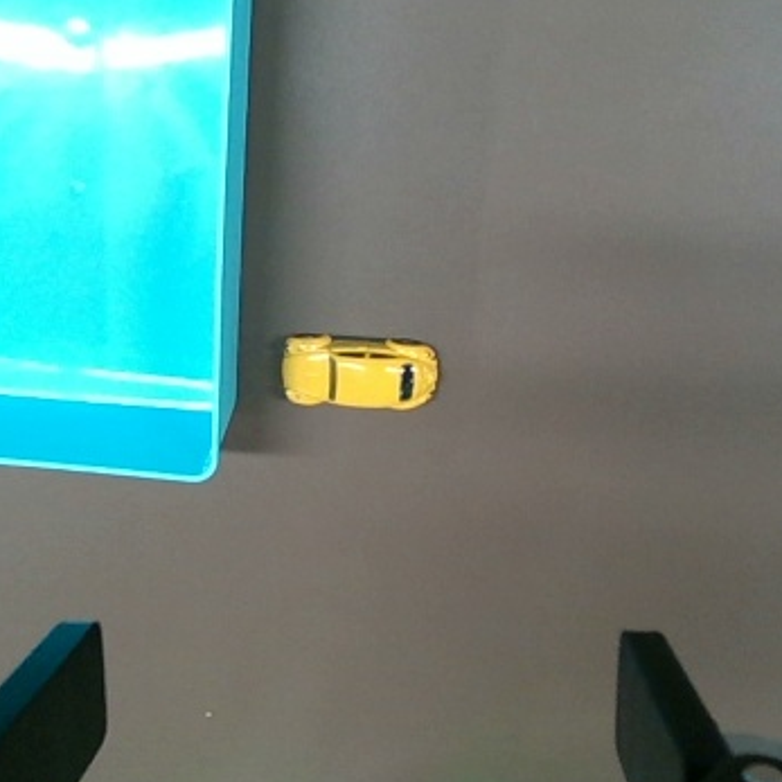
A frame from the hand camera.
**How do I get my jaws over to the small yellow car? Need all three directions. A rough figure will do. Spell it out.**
Left: thirty-seven millimetres; up: ten millimetres; forward: four hundred twenty-two millimetres.

